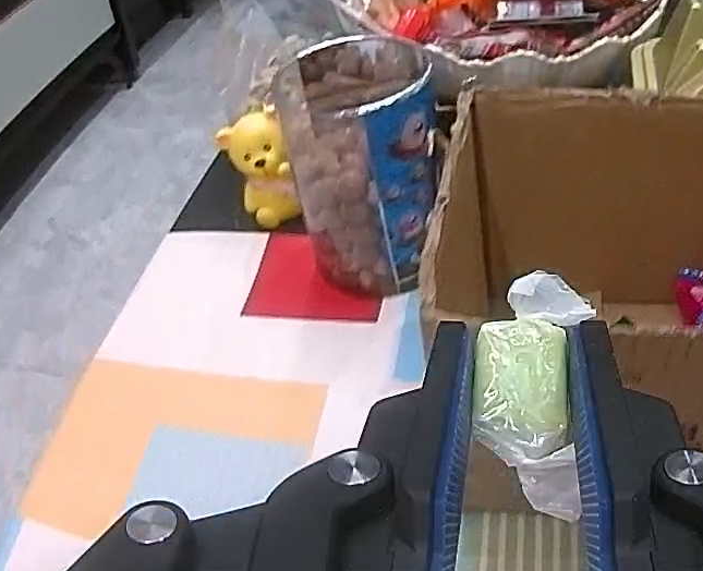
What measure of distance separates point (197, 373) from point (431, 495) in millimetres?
359

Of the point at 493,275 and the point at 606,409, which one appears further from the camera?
the point at 493,275

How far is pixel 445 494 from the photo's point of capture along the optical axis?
8.2 cm

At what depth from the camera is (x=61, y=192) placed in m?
1.401

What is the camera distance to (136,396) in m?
0.417

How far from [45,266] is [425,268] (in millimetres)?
1180

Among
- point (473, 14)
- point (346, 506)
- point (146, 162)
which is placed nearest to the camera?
point (346, 506)

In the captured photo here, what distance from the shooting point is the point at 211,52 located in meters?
1.801

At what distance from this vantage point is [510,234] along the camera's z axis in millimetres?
364

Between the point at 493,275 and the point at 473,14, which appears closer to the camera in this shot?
the point at 493,275

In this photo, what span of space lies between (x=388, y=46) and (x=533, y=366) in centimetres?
33.0

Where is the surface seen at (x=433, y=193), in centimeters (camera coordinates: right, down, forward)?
(4.9, -5.5, 40.0)

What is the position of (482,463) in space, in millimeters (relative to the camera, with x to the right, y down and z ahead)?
(53, 77, 278)

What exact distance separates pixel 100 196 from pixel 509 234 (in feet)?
3.891

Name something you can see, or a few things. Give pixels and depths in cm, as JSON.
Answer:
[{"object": "small green snack", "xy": [520, 390], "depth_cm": 11.5}, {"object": "colourful patterned cover", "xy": [180, 434], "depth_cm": 39.0}]

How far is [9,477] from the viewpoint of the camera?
0.888 meters

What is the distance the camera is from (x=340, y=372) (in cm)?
40.2

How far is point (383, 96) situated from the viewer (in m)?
0.415
